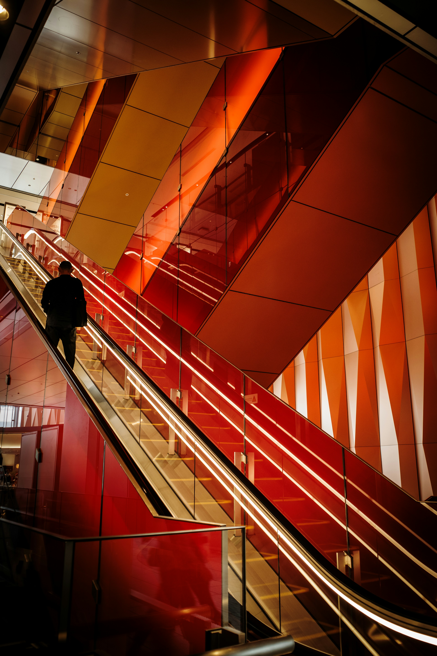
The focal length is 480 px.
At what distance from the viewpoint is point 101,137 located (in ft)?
33.4

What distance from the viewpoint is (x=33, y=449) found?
230 inches

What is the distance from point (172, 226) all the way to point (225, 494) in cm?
665

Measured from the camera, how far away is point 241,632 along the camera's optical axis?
2.79m

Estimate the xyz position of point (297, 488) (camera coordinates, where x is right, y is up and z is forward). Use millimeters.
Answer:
(784, -1600, 4746)

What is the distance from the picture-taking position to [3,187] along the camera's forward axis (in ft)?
56.5

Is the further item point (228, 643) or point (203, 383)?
point (203, 383)

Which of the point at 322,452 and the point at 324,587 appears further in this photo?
the point at 322,452

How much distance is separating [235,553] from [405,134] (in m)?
5.21

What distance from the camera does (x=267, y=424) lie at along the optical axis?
16.6 feet

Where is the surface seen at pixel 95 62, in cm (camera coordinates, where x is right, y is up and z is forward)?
(-160, 347, 623)

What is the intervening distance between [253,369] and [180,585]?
5734 mm

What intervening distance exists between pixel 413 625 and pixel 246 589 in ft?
4.21

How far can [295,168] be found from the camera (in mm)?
6156

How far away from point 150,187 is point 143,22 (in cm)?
521

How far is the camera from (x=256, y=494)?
13.8ft

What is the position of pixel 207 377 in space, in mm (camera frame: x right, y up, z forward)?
(-134, -602, 5762)

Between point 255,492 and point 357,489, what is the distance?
924 millimetres

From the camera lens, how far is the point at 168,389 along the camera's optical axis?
20.4 ft

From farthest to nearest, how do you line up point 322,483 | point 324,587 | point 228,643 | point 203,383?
point 203,383 > point 322,483 > point 324,587 > point 228,643

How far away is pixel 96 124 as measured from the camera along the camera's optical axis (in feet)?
35.4

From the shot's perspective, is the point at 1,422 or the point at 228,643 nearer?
the point at 228,643

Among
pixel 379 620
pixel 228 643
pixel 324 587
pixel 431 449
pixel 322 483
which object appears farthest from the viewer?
pixel 431 449
